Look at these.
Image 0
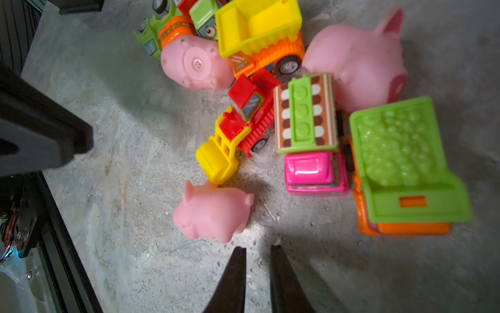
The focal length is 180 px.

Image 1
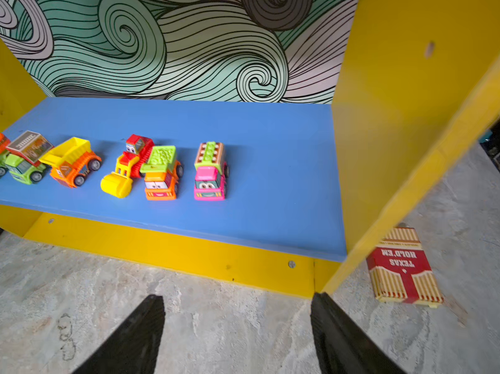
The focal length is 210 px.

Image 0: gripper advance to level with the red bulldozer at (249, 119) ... 2.5 cm
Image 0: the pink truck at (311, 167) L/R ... right
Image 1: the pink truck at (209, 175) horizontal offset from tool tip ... left 2.2 cm
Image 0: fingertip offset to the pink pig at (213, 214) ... left 2.2 cm / up 2.0 cm / forward 0.7 cm
